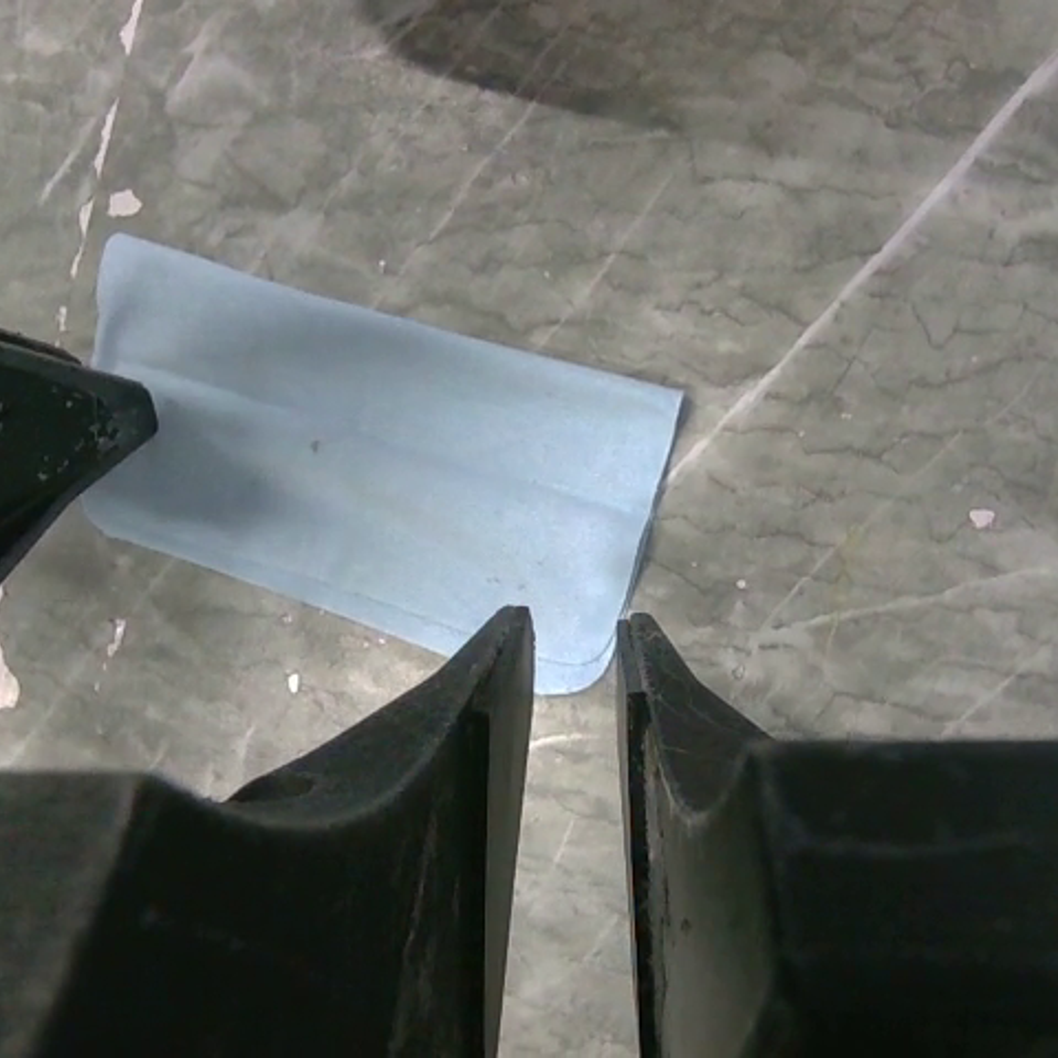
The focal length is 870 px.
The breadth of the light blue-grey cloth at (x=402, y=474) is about 6.7 cm.
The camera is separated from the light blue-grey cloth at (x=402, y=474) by 19.1 cm.
